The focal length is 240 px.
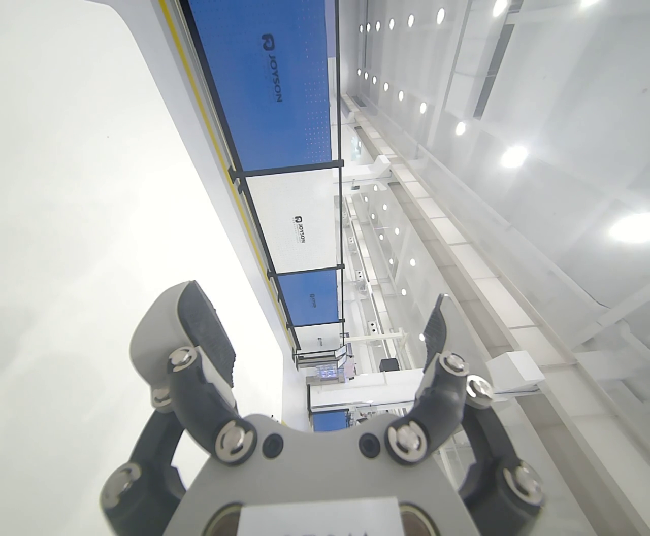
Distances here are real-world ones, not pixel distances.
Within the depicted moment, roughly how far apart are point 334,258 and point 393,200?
3.377 m

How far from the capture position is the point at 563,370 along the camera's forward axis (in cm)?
250.0

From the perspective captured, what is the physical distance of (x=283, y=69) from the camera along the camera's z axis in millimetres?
1706

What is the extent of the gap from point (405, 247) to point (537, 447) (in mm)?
3733

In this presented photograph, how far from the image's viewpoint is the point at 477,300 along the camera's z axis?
3455 mm

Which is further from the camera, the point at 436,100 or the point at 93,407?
the point at 436,100

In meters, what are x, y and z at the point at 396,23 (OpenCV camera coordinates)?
(1.529, -5.083, 4.372)

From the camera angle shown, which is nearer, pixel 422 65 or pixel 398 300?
pixel 422 65

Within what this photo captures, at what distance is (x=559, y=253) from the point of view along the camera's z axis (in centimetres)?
240.8

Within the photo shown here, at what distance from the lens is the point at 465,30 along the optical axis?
295.7cm

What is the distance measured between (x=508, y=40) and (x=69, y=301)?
169.82 inches

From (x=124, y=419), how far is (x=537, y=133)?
3.739m

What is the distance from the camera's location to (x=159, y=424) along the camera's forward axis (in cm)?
7.9

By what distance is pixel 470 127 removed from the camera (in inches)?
128.41

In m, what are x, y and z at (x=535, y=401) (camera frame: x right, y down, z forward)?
(2.605, 1.434, 2.691)

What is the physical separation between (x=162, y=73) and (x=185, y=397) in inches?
77.30

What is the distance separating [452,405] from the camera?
6.9 cm

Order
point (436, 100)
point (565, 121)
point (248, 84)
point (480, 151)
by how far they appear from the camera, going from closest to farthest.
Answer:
point (248, 84) < point (565, 121) < point (480, 151) < point (436, 100)

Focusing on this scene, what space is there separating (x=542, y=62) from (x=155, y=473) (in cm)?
385.5

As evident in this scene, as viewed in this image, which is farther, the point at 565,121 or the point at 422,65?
the point at 422,65

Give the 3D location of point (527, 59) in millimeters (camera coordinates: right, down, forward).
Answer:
(2217, -2368, 2292)

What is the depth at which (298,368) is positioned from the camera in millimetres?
4360

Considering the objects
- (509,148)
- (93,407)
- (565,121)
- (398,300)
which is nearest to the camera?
(93,407)
